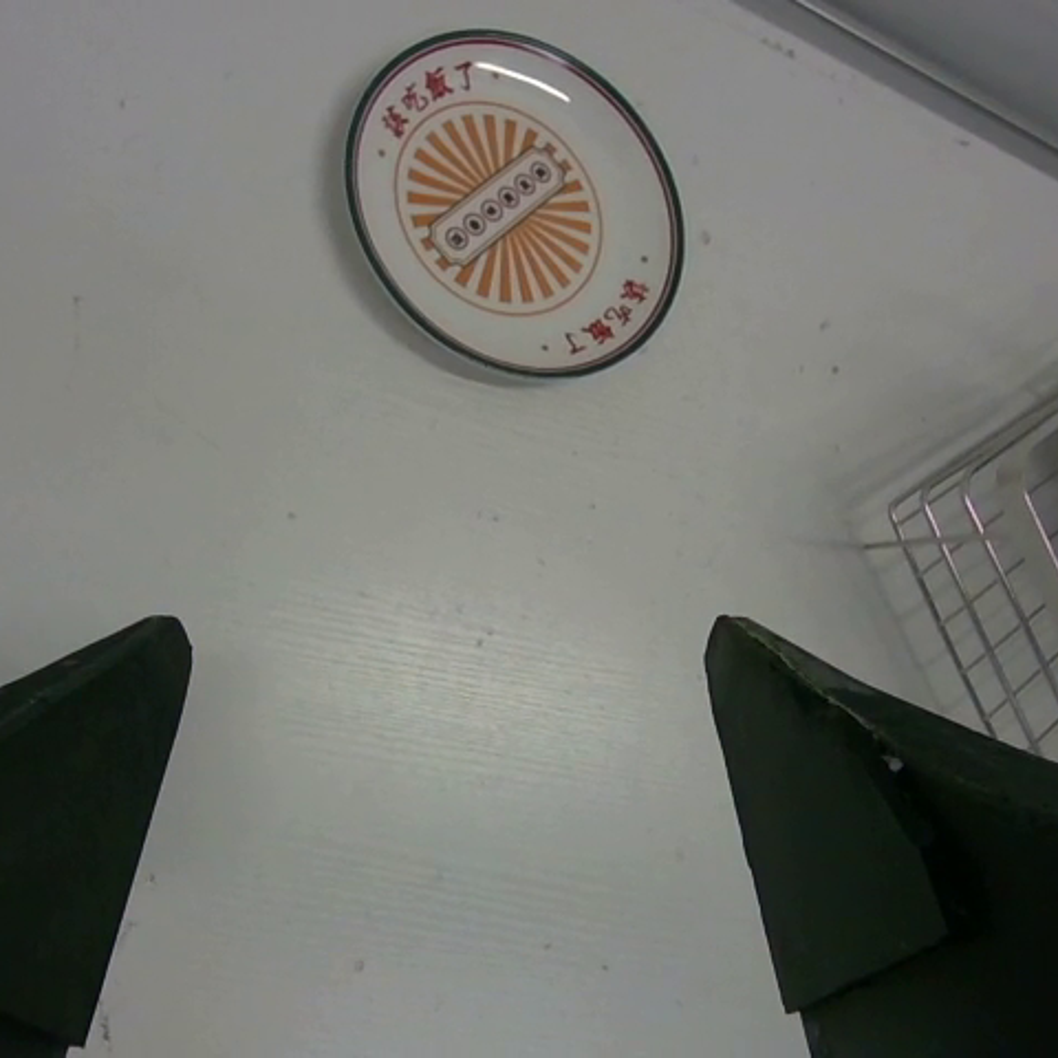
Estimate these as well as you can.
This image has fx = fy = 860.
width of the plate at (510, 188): 7 inches
